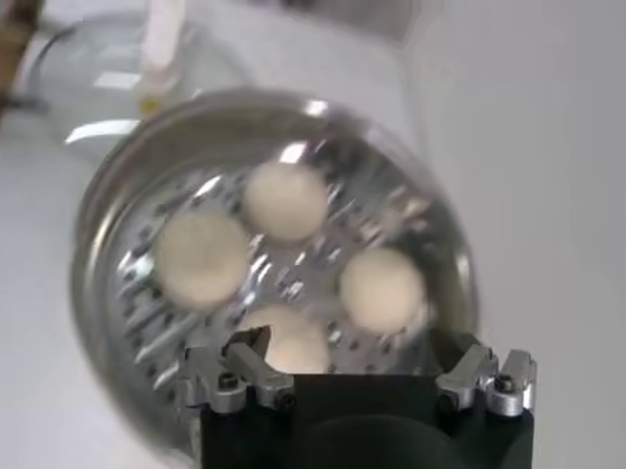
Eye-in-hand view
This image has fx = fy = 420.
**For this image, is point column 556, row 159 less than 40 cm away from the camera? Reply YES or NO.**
NO

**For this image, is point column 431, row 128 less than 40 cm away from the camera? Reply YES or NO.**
NO

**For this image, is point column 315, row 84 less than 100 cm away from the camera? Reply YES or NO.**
YES

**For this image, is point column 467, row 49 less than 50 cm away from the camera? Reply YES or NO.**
NO

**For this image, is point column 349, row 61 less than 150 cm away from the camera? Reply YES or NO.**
YES

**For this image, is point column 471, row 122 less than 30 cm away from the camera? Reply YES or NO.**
NO

